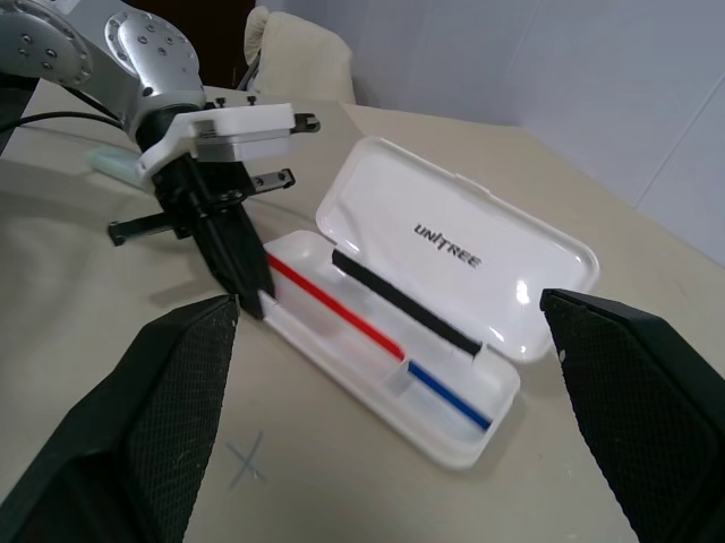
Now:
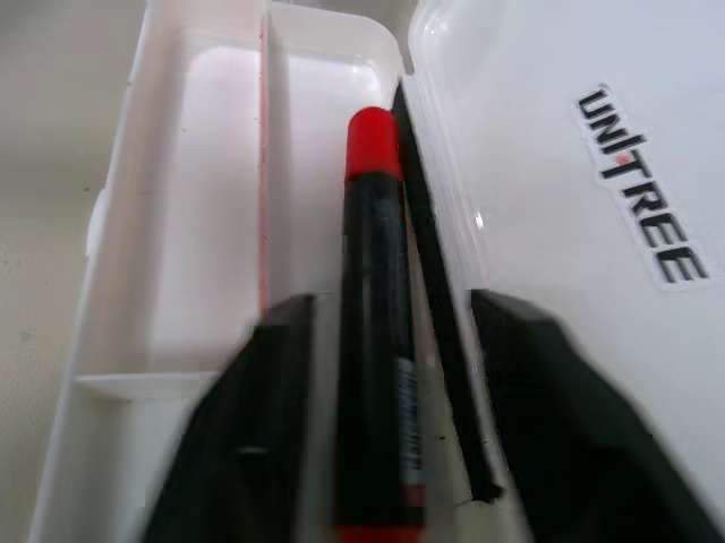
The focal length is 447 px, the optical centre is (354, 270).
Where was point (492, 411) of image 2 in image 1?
on the gripper
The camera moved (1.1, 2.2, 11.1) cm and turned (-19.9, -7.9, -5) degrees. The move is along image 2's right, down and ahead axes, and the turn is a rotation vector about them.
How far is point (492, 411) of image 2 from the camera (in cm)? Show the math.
Same point in image 1: it moves with the camera, so can't triangulate
Depth by eye ≈ 9.0 cm
